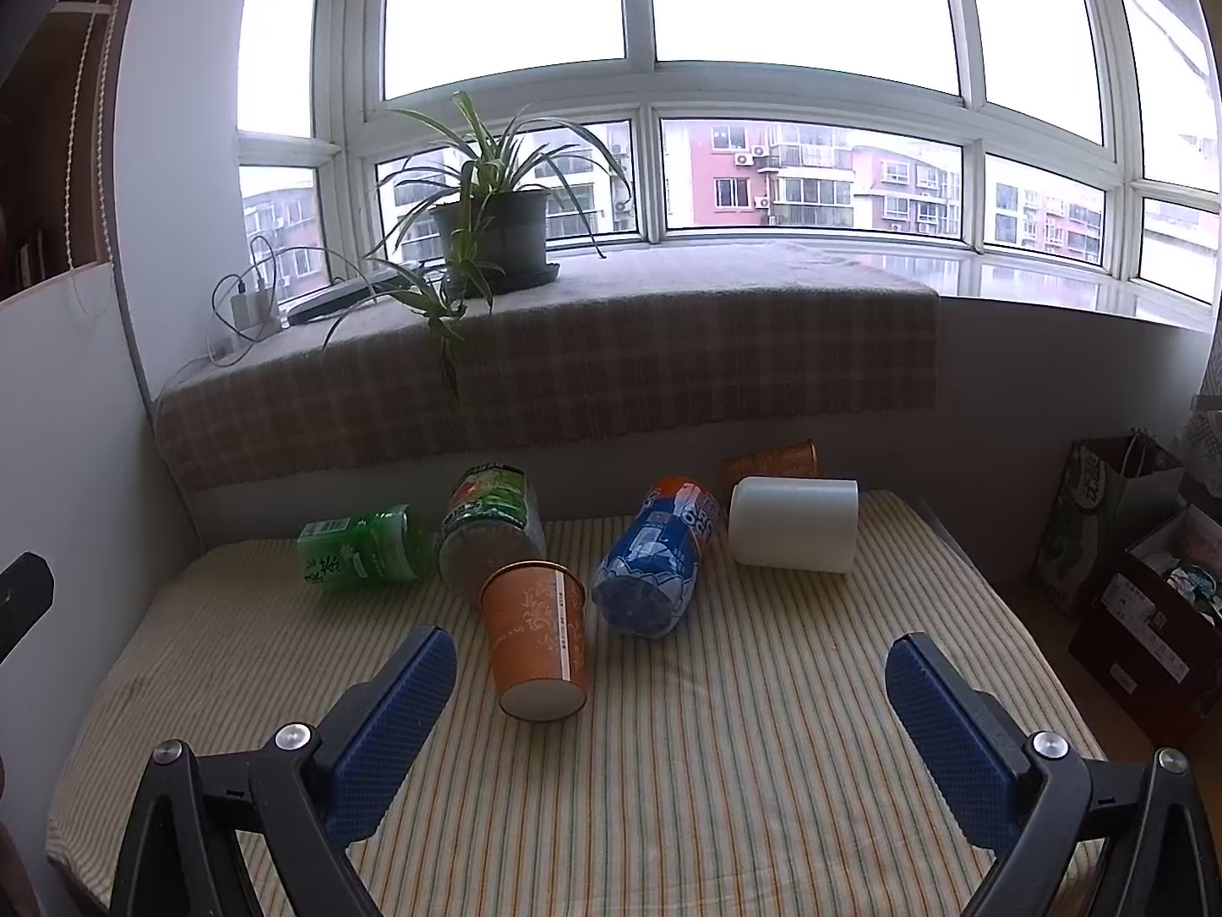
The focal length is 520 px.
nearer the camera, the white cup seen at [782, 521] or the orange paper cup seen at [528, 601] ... orange paper cup
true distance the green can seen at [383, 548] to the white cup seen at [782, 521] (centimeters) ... 31.6
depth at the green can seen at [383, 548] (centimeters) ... 37.6
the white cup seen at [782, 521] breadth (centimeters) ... 6.9
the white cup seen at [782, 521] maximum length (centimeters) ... 9.6
